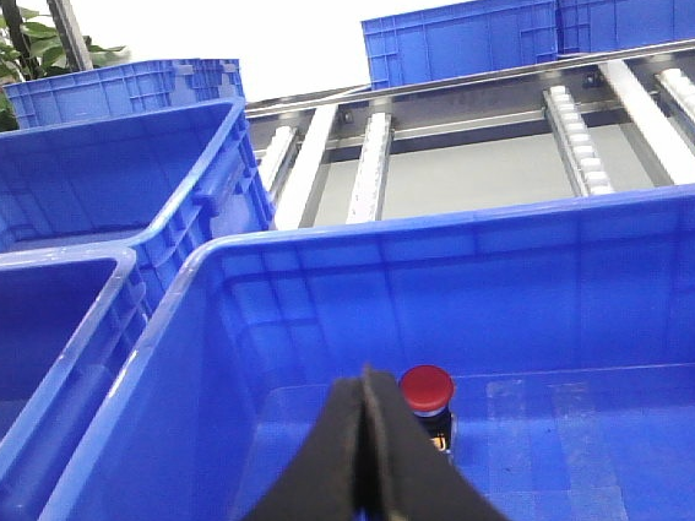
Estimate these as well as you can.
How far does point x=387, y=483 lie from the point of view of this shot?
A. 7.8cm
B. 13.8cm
A. 7.8cm
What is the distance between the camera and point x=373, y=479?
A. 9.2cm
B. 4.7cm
A. 9.2cm
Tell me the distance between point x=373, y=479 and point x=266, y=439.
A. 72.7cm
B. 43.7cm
B. 43.7cm
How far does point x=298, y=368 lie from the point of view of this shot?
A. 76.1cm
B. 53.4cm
B. 53.4cm
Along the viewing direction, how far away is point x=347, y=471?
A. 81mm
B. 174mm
A. 81mm
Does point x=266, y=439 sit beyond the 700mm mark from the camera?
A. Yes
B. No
B. No
